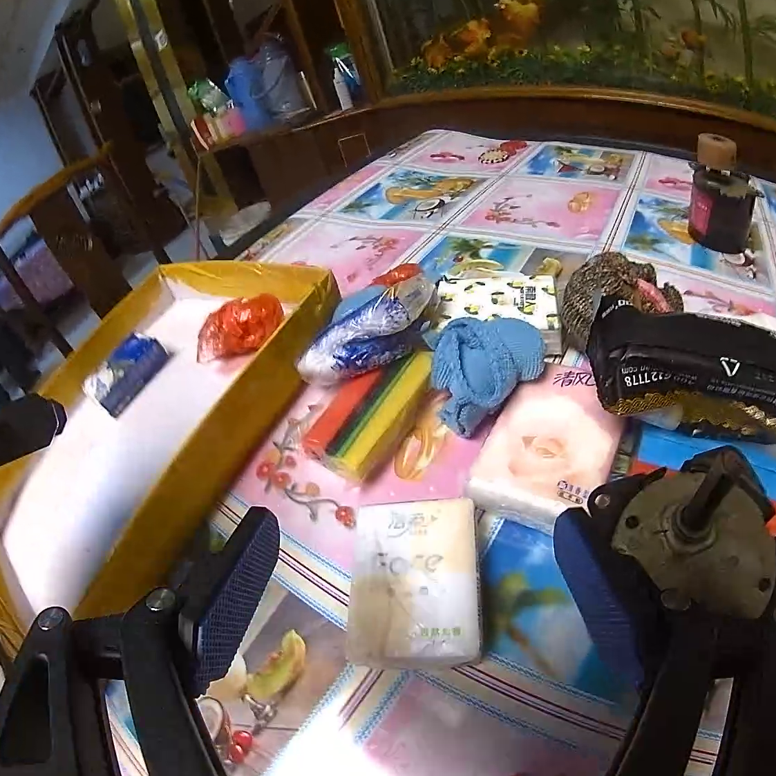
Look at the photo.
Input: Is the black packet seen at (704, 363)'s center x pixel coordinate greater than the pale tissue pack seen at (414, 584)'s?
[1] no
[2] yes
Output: 2
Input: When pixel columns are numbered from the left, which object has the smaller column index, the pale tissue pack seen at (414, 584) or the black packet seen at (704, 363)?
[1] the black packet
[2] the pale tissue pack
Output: 2
